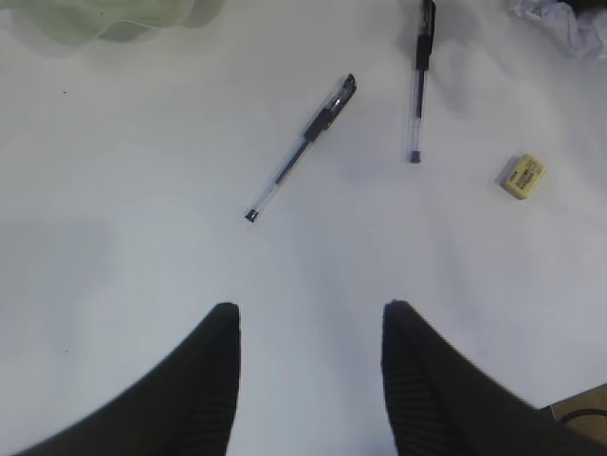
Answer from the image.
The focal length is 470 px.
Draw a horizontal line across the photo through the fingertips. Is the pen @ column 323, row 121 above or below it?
above
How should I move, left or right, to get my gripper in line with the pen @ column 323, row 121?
right
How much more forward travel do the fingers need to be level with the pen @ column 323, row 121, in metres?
0.286
